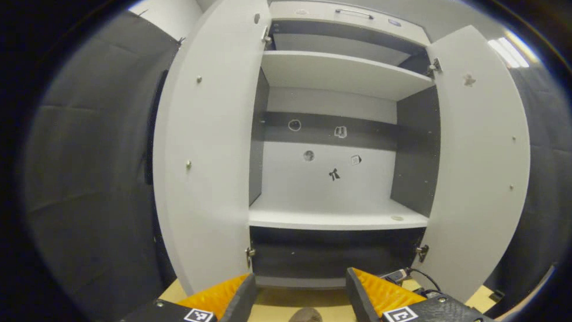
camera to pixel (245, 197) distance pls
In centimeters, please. 36.8 cm.
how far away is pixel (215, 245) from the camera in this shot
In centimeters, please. 21.9 cm.
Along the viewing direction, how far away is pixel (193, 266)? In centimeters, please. 15.6 cm.
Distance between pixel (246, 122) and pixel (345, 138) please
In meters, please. 0.379 m.
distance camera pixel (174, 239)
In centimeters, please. 13.4 cm.
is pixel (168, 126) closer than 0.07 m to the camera No.
